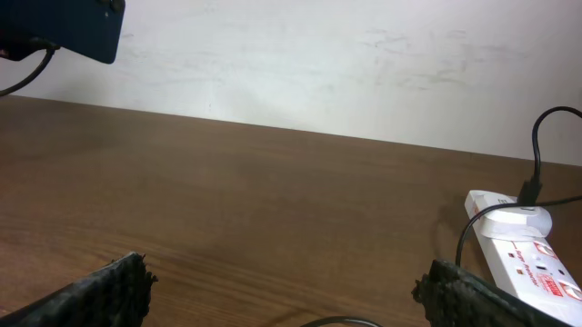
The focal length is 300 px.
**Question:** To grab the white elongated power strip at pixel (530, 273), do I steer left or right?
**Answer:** right

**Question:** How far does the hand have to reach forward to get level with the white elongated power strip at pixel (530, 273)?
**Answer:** roughly 14.0 centimetres

